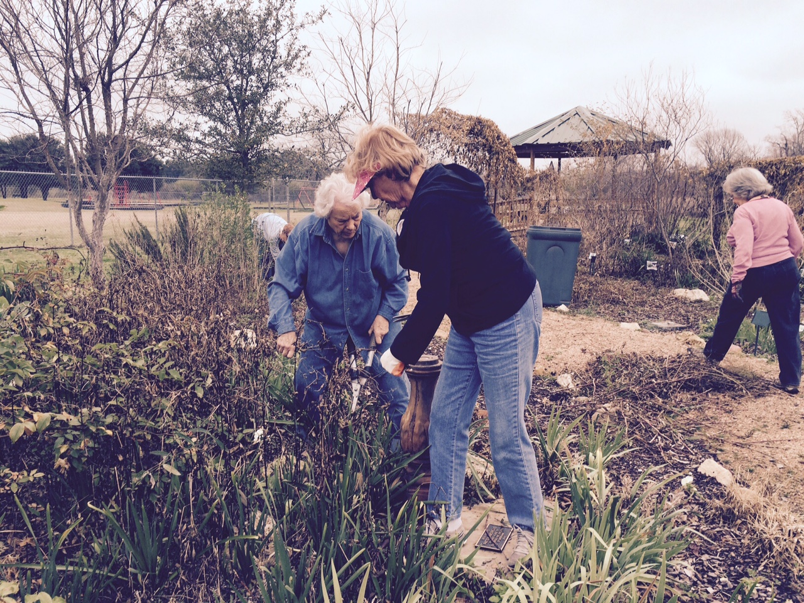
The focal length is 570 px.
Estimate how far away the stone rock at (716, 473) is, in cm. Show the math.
Endpoints: (701, 463), (733, 481)
Actual size ~ 19.9 cm
Apparent size = sqrt((733 - 701)**2 + (481 - 463)**2) = 37 px
Depth = focal length * actual size / apparent size = 570 * 19.9 / 37 = 306.6 cm
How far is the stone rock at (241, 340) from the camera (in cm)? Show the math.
Endpoints: (230, 339), (256, 339)
Actual size ~ 11.2 cm
Apparent size = 256 - 230 = 26 px
Depth = focal length * actual size / apparent size = 570 * 11.2 / 26 = 245.5 cm
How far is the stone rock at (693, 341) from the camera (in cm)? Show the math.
Endpoints: (680, 333), (704, 346)
Actual size ~ 27.6 cm
Apparent size = sqrt((704 - 680)**2 + (346 - 333)**2) = 27 px
Depth = focal length * actual size / apparent size = 570 * 27.6 / 27 = 582.7 cm
